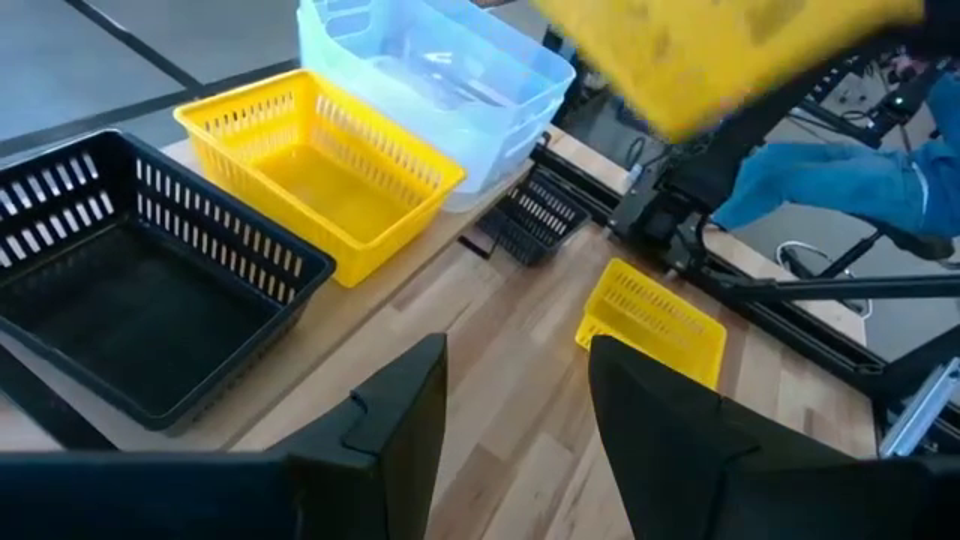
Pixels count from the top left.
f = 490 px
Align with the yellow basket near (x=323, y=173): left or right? left
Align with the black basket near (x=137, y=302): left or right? left
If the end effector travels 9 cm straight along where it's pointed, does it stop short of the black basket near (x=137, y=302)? yes
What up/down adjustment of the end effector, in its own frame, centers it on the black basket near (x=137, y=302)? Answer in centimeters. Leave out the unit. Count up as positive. -5.0
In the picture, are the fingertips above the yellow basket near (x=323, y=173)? no
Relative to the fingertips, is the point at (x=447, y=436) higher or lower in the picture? lower
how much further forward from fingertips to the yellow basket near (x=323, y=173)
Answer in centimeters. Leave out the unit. 29.1
